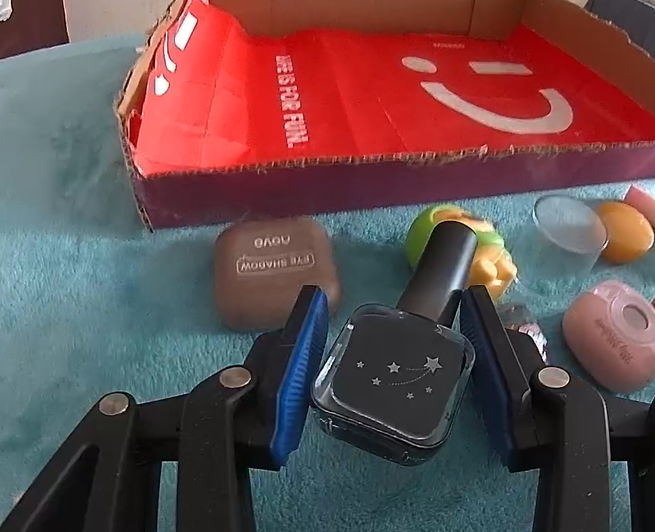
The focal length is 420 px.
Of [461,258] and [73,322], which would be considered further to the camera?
[73,322]

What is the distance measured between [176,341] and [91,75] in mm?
293

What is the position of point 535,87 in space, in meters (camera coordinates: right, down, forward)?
(0.186, -0.157, 0.316)

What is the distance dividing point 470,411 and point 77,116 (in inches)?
12.37

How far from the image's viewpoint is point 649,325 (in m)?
0.131

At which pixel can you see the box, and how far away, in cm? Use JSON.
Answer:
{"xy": [395, 192], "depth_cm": 19.2}

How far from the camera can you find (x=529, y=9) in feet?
1.148

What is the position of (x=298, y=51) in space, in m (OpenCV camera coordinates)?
(-0.030, -0.183, 0.327)

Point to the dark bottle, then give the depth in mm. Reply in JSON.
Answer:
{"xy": [393, 375], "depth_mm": 96}

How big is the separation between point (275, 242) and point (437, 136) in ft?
0.455

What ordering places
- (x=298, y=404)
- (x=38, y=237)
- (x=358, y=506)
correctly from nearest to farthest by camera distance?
(x=298, y=404)
(x=358, y=506)
(x=38, y=237)

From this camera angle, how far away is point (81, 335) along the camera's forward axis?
0.151 m

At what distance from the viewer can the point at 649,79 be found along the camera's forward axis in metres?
0.228

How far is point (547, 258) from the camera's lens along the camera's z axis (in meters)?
0.163

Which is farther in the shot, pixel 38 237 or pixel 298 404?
pixel 38 237

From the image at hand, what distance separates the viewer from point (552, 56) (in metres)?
0.331

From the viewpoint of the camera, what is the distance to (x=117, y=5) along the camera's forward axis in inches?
39.57

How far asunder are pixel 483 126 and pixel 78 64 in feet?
1.248

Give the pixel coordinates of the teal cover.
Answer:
[23,267]

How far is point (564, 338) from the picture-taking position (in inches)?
6.12
